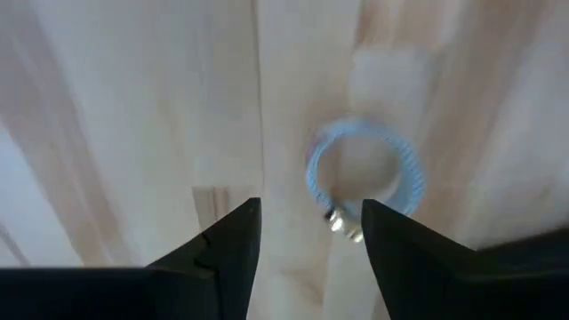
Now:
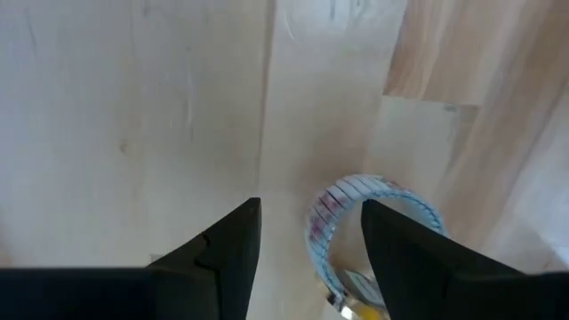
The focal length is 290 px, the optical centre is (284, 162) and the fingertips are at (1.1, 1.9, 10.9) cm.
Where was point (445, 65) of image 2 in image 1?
[410, 15]
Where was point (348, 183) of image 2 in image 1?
[333, 124]
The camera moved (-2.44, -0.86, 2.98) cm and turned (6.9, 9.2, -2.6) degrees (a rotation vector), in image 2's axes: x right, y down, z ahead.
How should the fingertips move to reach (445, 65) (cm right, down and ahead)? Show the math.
Same point in image 1: (410, 15)
Lens distortion: small
Without the rotation = (410, 15) rotated by (-6.9, -9.2, 2.6) degrees = (358, 67)
Disparity in x = 358 - 445 = -87 px
Pixels from centre = 358 - 284 = 74 px
Depth = (focal length × move right - pixels from centre × move ahead) / disparity = (290 × (-2.44) - 74 × 2.98) / (-87) = (-707.6 - 220.52) / (-87) = -928.12 / (-87) = 10.7 cm
Right of the camera = (x - centre x) × depth / focal length = (445 - 284) × 10.7 / 290 = 5.9 cm
Down from the camera = (y - centre y) × depth / focal length = (65 - 162) × 10.7 / 290 = -3.6 cm
From the fingertips = (right, down, depth) - fingertips = (5.9, -3.6, 10.7) - (1.1, 1.9, 10.9) = (4.8, -5.5, -0.2) cm
Between the fingers? no
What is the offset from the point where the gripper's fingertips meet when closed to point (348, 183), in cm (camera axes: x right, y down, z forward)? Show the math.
Same point in image 1: (333, 124)
Lens distortion: small
Without the rotation = (333, 124) rotated by (-6.9, -9.2, 2.6) degrees = (287, 161)
Disparity in x = 287 - 348 = -61 px
Pixels from centre = 287 - 284 = 3 px
Depth = (focal length × move right - pixels from centre × move ahead) / disparity = (290 × (-2.44) - 3 × 2.98) / (-61) = (-707.6 - 8.94) / (-61) = -716.54 / (-61) = 11.7 cm
Right of the camera = (x - centre x) × depth / focal length = (348 - 284) × 11.7 / 290 = 2.6 cm
Down from the camera = (y - centre y) × depth / focal length = (183 - 162) × 11.7 / 290 = 0.8 cm
From the fingertips = (right, down, depth) - fingertips = (2.6, 0.8, 11.7) - (1.1, 1.9, 10.9) = (1.5, -1.1, 0.8) cm
Between the fingers? maybe
